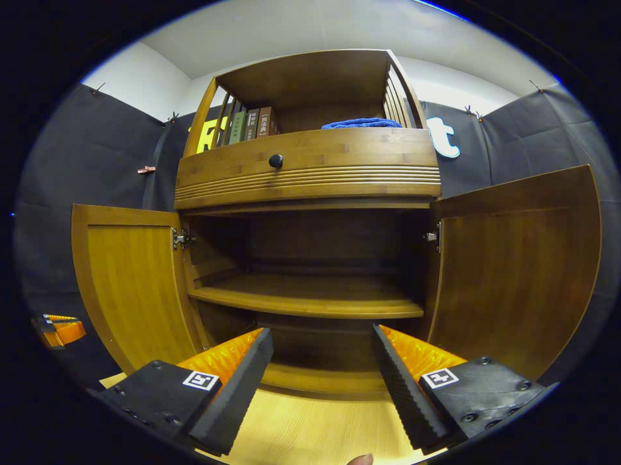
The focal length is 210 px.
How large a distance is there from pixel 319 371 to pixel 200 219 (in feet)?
1.935

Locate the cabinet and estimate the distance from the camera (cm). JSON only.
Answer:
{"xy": [308, 165], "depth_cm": 34.0}

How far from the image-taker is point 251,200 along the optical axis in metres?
0.359

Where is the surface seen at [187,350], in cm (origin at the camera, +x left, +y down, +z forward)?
(31.9, 33.5, 37.7)

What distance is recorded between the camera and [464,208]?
216 millimetres

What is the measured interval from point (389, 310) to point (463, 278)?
18.3cm

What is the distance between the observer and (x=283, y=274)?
2.255ft

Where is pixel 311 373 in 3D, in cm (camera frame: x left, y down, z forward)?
(0.3, 46.1, 46.9)

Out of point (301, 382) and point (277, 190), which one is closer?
point (277, 190)

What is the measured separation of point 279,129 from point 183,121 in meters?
0.669

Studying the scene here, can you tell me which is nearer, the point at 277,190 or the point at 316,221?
the point at 277,190

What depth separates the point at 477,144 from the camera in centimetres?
79.0

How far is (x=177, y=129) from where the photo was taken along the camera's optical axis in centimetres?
85.1

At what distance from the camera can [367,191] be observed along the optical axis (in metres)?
0.319

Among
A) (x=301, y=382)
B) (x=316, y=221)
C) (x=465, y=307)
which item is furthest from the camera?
(x=316, y=221)

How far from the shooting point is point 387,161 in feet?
1.032

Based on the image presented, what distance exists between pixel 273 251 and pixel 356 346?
1.619ft

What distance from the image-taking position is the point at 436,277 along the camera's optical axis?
0.291 m
